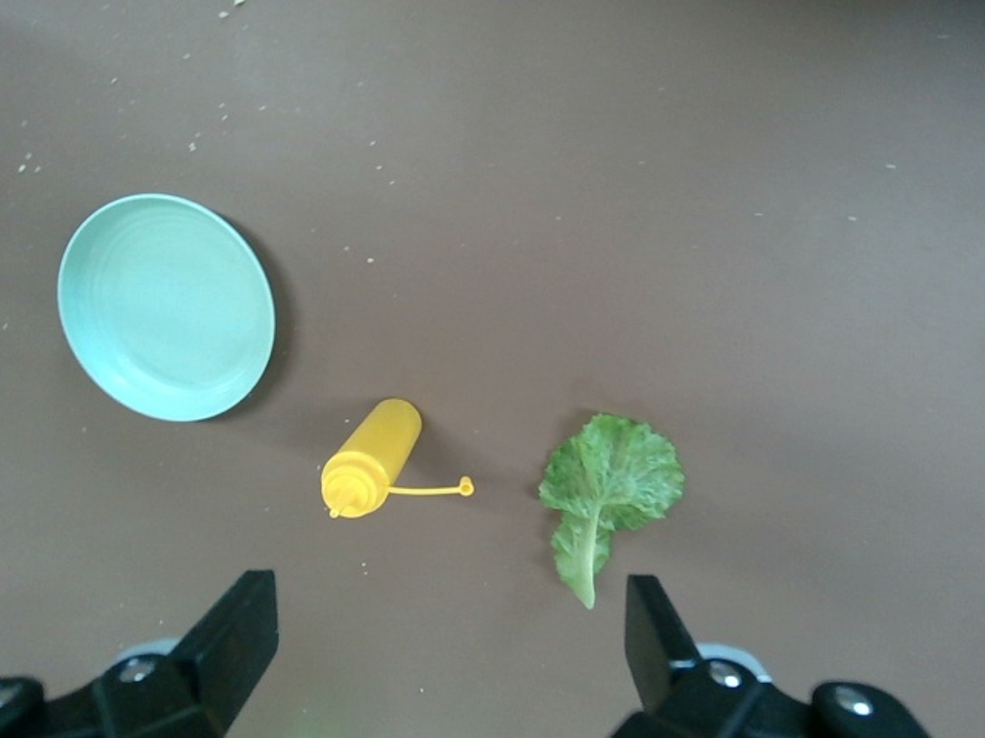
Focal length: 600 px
**in the picture, is the mint-green plate at 165,300 down or up relative to the yellow squeeze bottle?**
up

**Should the mint-green plate at 165,300 go down or up in the frame in order to reach the lettuce leaf?**
down

**The mint-green plate at 165,300 doesn't move. Which way, right or left, does the lettuce leaf need to travel in the image to reach it?**
left

**Can you confirm whether the mint-green plate at 165,300 is narrower than 100 millimetres?**
no

